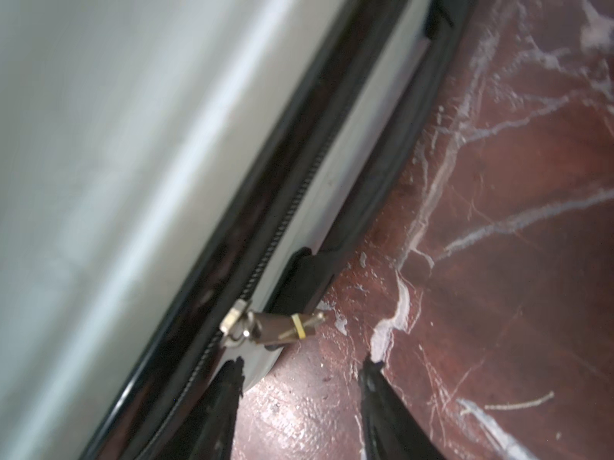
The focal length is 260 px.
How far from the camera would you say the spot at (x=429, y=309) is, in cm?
around 17.3 cm
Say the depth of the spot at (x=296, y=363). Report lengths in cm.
around 19.5 cm
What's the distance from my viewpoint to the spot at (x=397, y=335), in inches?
around 6.9 in
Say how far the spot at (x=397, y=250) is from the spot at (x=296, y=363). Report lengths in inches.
around 4.3 in
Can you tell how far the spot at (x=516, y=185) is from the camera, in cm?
around 17.1 cm
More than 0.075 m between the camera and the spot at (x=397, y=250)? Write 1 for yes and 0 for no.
1
